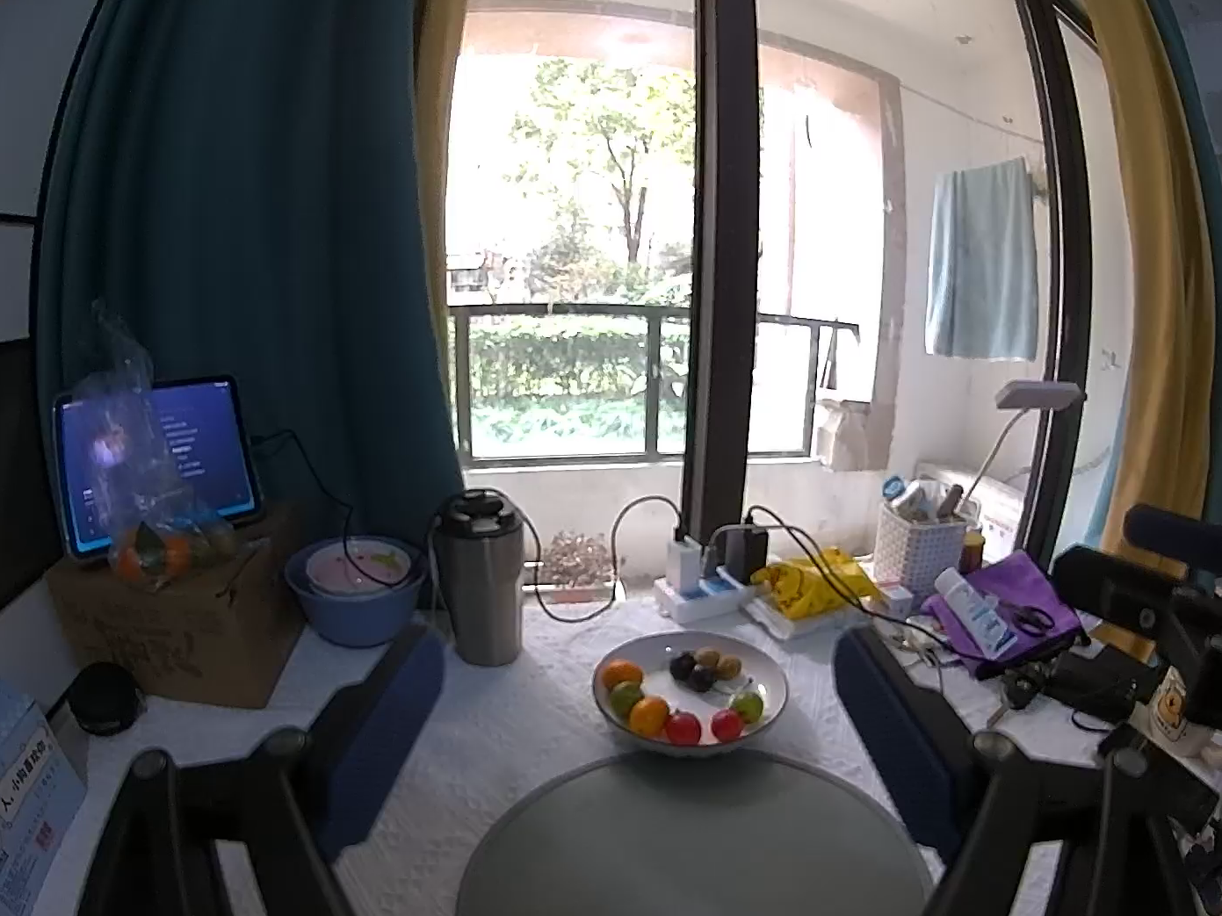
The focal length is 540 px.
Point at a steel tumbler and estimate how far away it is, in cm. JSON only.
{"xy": [480, 589], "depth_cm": 48.7}
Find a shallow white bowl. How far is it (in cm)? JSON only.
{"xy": [768, 674], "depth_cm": 47.9}
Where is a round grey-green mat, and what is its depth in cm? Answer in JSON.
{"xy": [691, 905], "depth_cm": 26.4}
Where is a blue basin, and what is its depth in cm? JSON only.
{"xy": [357, 602], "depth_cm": 47.1}
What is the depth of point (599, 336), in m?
2.046
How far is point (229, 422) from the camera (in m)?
0.482
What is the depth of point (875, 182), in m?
1.923
